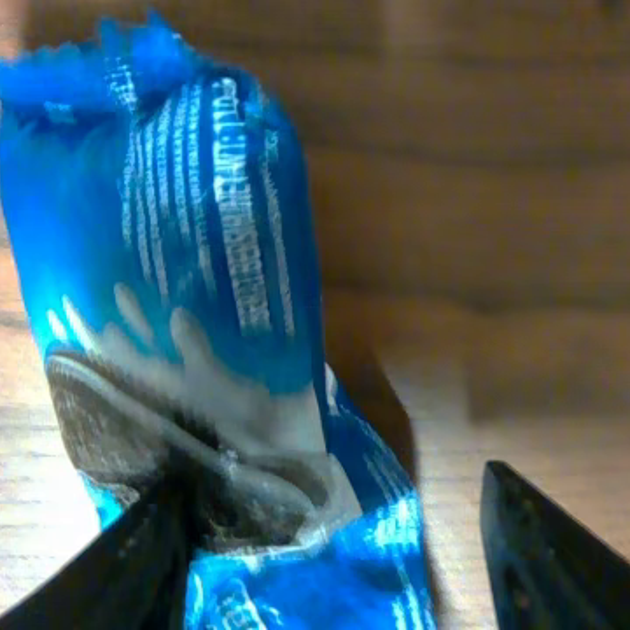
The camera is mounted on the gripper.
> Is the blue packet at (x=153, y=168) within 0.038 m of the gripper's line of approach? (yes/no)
no
